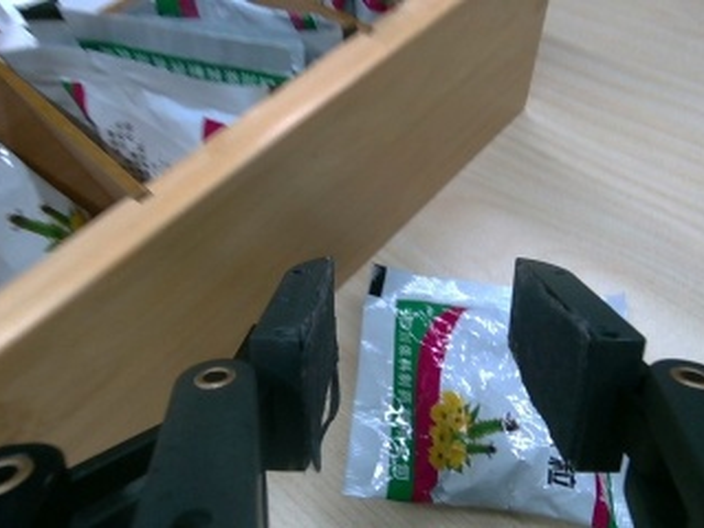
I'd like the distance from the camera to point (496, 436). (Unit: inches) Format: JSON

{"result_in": 5.2}

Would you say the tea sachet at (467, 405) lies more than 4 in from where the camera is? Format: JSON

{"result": true}

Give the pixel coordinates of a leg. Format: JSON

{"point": null}

